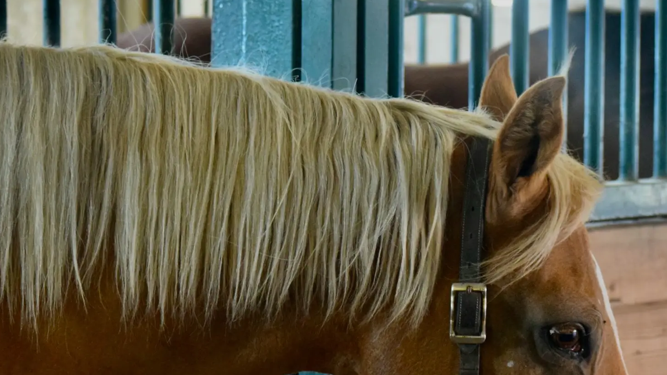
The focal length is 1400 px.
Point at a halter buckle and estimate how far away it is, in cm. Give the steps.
Location: (453, 313)
Edges: (466, 344), (467, 282)
Size in the image = sqrt((467 - 466)**2 + (344 - 282)**2) = 62 px
Physical size ~ 6.0 cm
Depth = focal length * physical size / size in the image = 1400 * 6.0 / 62 = 135.5 cm
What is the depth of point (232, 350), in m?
1.38
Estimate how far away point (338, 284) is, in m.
1.35
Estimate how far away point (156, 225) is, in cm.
130.8
